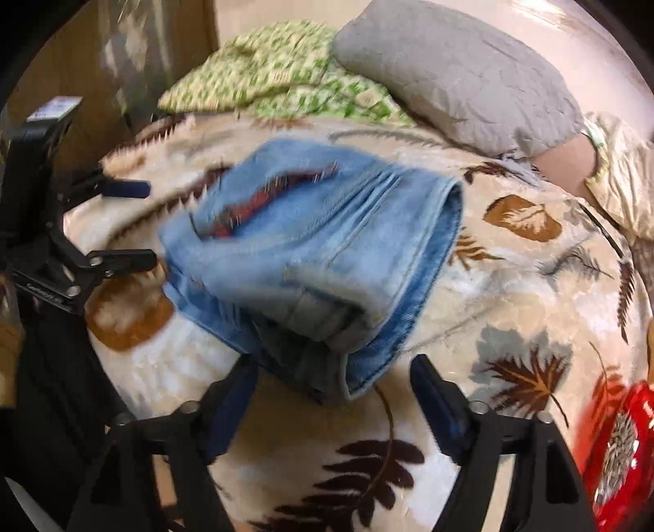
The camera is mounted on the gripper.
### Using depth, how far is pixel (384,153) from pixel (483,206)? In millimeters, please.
Measured point to point, pixel (384,153) and pixel (483,206) are 168 millimeters apart.

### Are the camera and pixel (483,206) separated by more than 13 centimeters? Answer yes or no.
yes

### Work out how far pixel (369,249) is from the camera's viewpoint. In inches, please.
From the lens, pixel (369,249) is about 5.4 inches away.

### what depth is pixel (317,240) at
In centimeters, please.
From the viewpoint of this photo, pixel (317,240) is 14.7 centimeters away.

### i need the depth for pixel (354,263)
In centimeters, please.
The distance between the lens and pixel (354,263) is 12.9 centimeters.

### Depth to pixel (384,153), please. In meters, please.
The z-distance from the camera to pixel (384,153) is 0.340 meters.

